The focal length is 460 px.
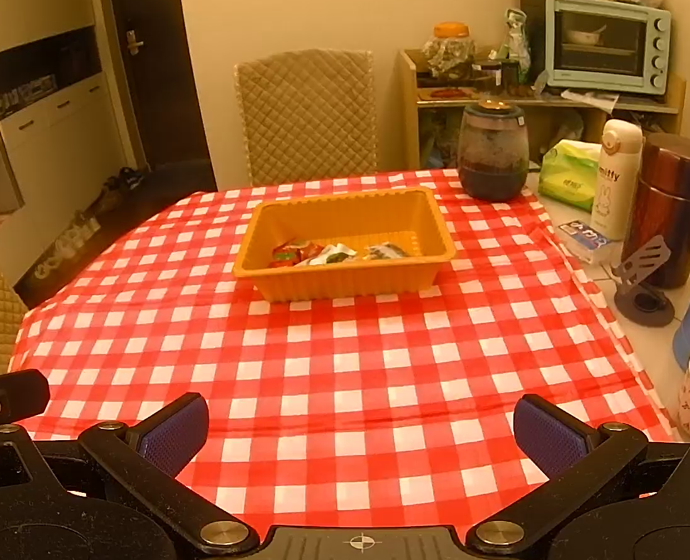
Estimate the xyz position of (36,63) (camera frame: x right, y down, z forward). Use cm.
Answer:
(-195.8, -136.5, 226.4)

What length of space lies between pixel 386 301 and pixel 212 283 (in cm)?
25.9

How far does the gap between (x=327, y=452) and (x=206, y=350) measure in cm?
21.9

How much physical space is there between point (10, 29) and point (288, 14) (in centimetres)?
178.1

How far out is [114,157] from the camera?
10.050 feet

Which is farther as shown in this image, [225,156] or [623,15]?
[225,156]

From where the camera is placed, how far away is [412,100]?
1256 millimetres

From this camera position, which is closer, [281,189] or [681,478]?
[681,478]

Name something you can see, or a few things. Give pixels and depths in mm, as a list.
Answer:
- tissue pack (570, 171): 755 mm
- brown flask (671, 209): 498 mm
- white bottle (618, 177): 608 mm
- dark jar (492, 152): 746 mm

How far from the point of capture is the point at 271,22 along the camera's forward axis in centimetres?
145.9

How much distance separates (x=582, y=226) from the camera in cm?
65.0

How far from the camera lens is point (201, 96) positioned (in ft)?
5.281

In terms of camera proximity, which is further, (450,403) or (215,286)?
(215,286)

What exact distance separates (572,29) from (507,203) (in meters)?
0.843

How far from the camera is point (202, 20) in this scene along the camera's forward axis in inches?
57.06

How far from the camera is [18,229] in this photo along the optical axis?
2085mm

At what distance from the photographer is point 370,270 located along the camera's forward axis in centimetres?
57.1

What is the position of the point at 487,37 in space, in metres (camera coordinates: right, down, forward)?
(0.500, -0.861, 1.453)
